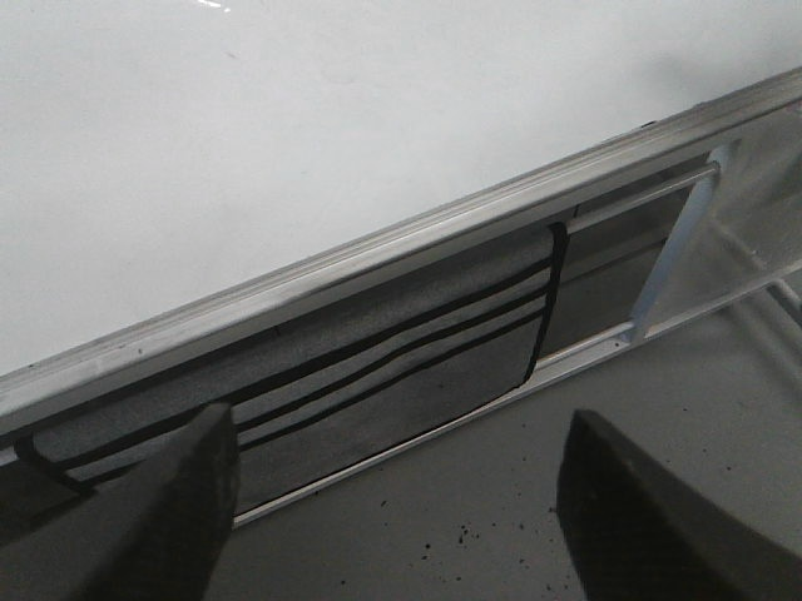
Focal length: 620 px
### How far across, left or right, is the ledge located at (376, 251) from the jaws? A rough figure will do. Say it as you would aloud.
Left ten millimetres

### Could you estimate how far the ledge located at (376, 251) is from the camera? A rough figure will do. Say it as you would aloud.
Three hundred twenty-eight millimetres

